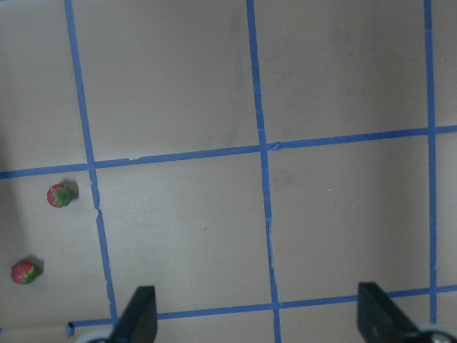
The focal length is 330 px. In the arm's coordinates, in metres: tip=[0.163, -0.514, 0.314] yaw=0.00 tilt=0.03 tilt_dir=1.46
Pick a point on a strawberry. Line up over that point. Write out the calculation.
Strawberry: at (59, 193)
Going straight down, the gripper lands at: (239, 197)
Offset right in the image ≈ -0.244 m
Offset up in the image ≈ 0.017 m
Image right, in the arm's axes = (cos(yaw), sin(yaw)) = (cos(0.00), sin(0.00)) = (1.000, 0.000)
Image up, in the arm's axes = (-sin(yaw), cos(yaw)) = (0.000, 1.000)
Move = offset right × image right + offset up × image up = -0.244 × (1.000, 0.000) + 0.017 × (0.000, 1.000) = (-0.244, 0.017) m
Target = tip + move = (0.163, -0.514) + (-0.244, 0.017) = (-0.081, -0.497) m
Length of the move = √((-0.244)² + 0.017²) = 0.245 m
Lined up before moving (within 0.02 m)? 0.245 ≥ 0.02, so no
